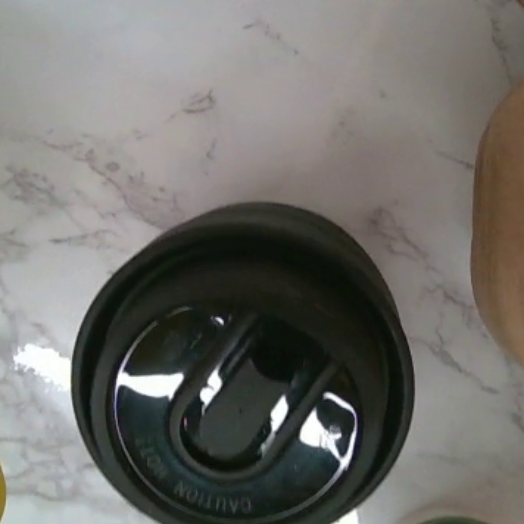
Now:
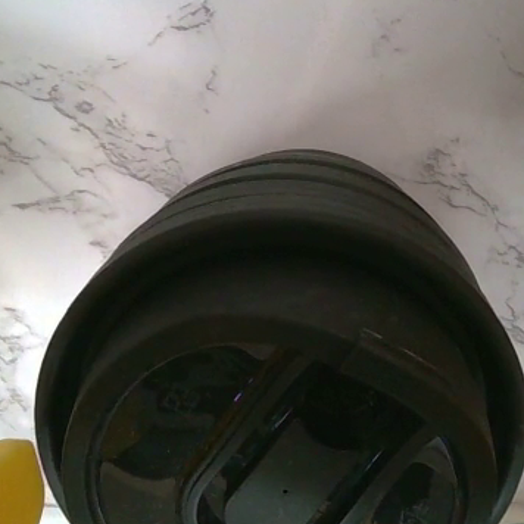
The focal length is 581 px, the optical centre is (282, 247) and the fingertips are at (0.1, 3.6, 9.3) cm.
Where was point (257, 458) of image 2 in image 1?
[223, 387]
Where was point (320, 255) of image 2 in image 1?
[269, 253]
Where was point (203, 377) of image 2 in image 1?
[190, 327]
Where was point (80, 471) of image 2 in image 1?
[103, 392]
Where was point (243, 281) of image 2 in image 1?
[219, 264]
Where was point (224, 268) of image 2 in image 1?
[207, 258]
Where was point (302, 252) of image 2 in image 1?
[258, 251]
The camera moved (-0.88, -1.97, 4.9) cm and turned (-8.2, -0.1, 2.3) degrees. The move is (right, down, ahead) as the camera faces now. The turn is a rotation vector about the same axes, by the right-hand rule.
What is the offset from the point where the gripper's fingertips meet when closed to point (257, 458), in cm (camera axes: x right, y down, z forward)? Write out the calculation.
In image 1: (223, 387)
Lens distortion: small
With the camera's turn undone = (223, 387) rotated by (8.2, 0.1, -2.3) degrees = (229, 304)
Shift in y = 304 - 458 = -154 px
Pixels from centre = 304 - 247 = 57 px
Depth = (focal length × move down - pixels from centre × move ahead) / shift = (581 × (-1.97) - 57 × 4.9) / (-154) = (-1144.57 - 279.3) / (-154) = -1423.87 / (-154) = 9.2 cm
Right of the camera = (x - centre x) × depth / focal length = (257 - 282) × 9.2 / 581 = -0.4 cm
Down from the camera = (y - centre y) × depth / focal length = (458 - 247) × 9.2 / 581 = 3.3 cm
From the fingertips = (right, down, depth) - fingertips = (-0.4, 3.3, 9.2) - (0.1, 3.6, 9.3) = (-0.5, -0.3, -0.1) cm
Between the fingers? yes
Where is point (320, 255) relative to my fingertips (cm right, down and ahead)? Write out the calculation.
In image 1: (269, 253)
Lens distortion: small
With the camera's turn undone = (269, 253) rotated by (8.2, 0.1, -2.3) degrees = (268, 170)
Shift in y = 170 - 255 = -85 px
Pixels from centre = 170 - 247 = -77 px
Depth = (focal length × move down - pixels from centre × move ahead) / shift = (581 × (-1.97) - (-77) × 4.9) / (-85) = (-1144.57 - (-377.3)) / (-85) = -767.27 / (-85) = 9.0 cm
Right of the camera = (x - centre x) × depth / focal length = (320 - 282) × 9.0 / 581 = 0.6 cm
Down from the camera = (y - centre y) × depth / focal length = (255 - 247) × 9.0 / 581 = 0.1 cm
From the fingertips = (right, down, depth) - fingertips = (0.6, 0.1, 9.0) - (0.1, 3.6, 9.3) = (0.5, -3.5, -0.3) cm
Between the fingers? no
